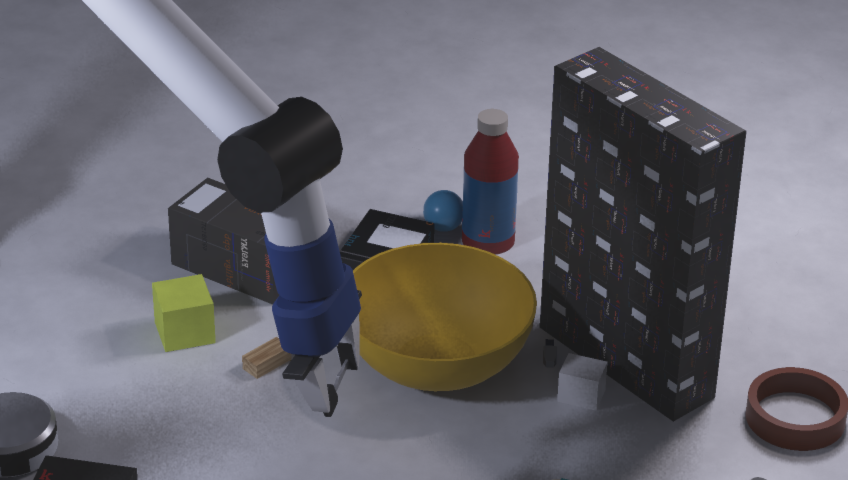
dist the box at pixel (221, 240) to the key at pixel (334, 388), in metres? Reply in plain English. Straight-line distance, the box at pixel (221, 240) to the key at pixel (334, 388): 0.35 metres.
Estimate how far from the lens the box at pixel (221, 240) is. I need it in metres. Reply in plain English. The camera depth at the box at pixel (221, 240) is 2.12 metres.
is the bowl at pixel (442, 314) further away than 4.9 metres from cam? nope
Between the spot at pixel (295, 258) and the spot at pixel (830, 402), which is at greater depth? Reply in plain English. From the camera's viewpoint, the farther of the spot at pixel (295, 258) and the spot at pixel (830, 402) is the spot at pixel (830, 402).
